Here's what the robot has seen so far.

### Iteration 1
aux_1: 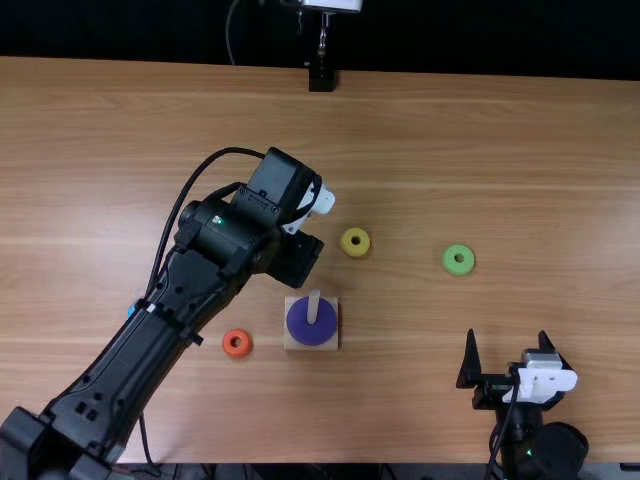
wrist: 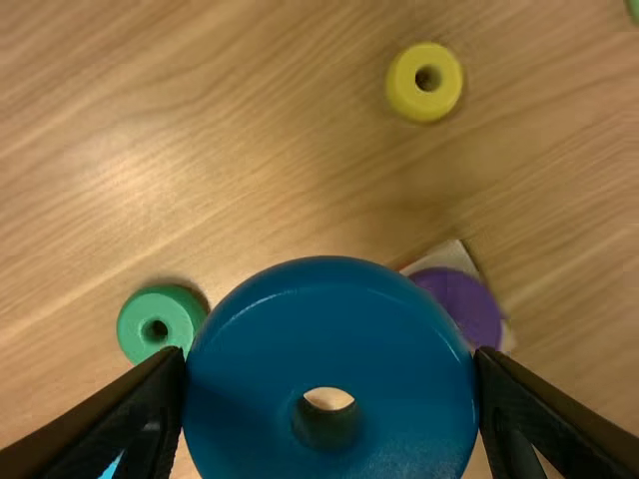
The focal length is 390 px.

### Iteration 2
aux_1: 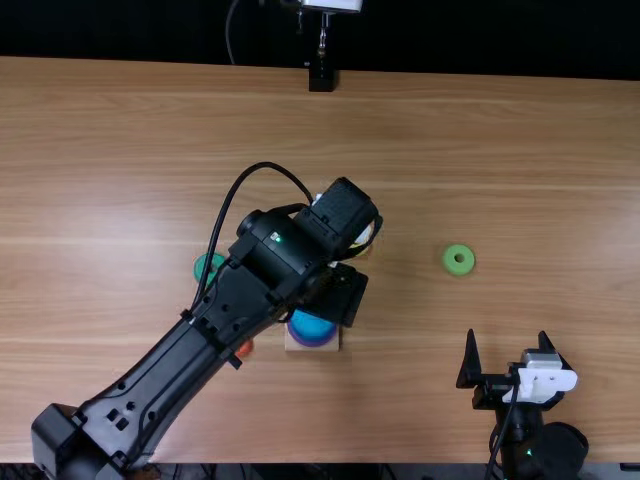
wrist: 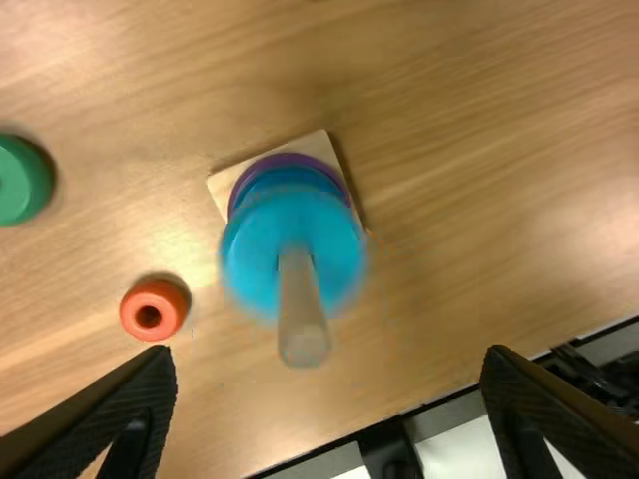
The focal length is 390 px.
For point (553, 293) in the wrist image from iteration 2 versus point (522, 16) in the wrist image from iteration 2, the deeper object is point (553, 293) in the wrist image from iteration 2.
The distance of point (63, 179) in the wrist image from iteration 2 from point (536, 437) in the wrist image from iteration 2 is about 29cm.
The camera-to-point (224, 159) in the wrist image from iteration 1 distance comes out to 27cm.
